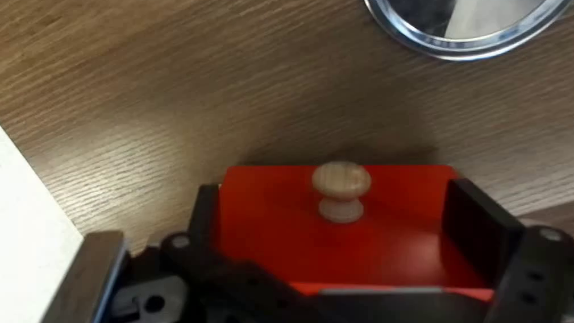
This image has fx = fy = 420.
Q1. Estimate the camera's range to the knob at pixel column 341, row 181. In inches, please. Roughly is fine. Leave out the unit.
A1. 7

Q2. How far does the knob at pixel column 341, row 181 sit from the point at column 466, row 264, in inches? Roughly is fine. Leave out the unit.
A2. 2

Q3. camera to the point at column 490, row 129 distance pls
In inches, please. Roughly is fine. Leave out the unit.
A3. 9

Q4. Tell me the distance between the camera and the point at column 398, row 226. In inches, please. Roughly is fine. Leave out the unit.
A4. 7

Q5. Say which is nearer to the lens: the point at column 430, row 152 or the point at column 466, row 264.
A5. point at column 466, row 264

Q6. From this vantage point, how far off is the point at column 480, row 7, in inches? Roughly is fine. Leave out the unit.
A6. 7

Q7. Tell me how far into the scene the point at column 356, row 25 sits, measured from the camera. In inches, please. Roughly is fine. Leave out the unit.
A7. 8

